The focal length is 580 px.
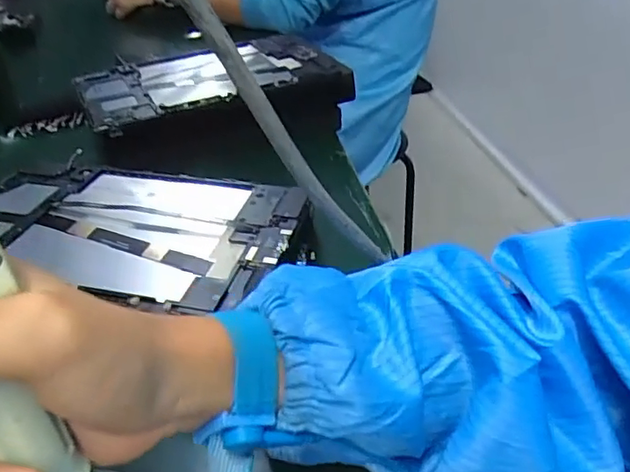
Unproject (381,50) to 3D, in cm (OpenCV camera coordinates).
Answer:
(12.2, -34.1, 106.2)

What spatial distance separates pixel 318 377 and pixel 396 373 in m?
0.039

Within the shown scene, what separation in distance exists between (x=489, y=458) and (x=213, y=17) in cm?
20.8

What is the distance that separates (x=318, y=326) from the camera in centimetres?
23.1

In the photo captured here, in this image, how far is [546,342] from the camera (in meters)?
0.258

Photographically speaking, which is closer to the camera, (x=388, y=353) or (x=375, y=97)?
(x=388, y=353)

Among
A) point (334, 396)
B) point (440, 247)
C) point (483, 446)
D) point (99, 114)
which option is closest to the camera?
point (334, 396)

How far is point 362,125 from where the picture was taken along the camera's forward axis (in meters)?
1.127

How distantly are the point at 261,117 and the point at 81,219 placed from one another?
230 mm

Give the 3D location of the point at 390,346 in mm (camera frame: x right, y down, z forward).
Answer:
(33, 48, 251)

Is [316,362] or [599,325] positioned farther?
[599,325]

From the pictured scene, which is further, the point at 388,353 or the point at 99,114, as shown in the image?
the point at 99,114

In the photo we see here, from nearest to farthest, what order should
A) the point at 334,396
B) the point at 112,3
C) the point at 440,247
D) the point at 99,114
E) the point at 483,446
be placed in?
the point at 334,396 < the point at 483,446 < the point at 440,247 < the point at 99,114 < the point at 112,3

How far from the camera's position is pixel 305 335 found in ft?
0.751

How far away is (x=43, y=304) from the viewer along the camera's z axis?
0.514ft

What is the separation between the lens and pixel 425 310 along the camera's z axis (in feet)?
0.877

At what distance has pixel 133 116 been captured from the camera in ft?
1.663

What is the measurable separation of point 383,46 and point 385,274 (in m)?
0.876

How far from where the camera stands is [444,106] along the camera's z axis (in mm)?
2407

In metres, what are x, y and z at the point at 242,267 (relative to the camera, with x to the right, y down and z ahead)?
(-0.044, 0.019, 0.352)

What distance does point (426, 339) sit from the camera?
0.266 meters

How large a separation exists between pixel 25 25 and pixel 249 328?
38.20 inches

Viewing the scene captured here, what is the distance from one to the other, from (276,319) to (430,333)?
0.078 meters
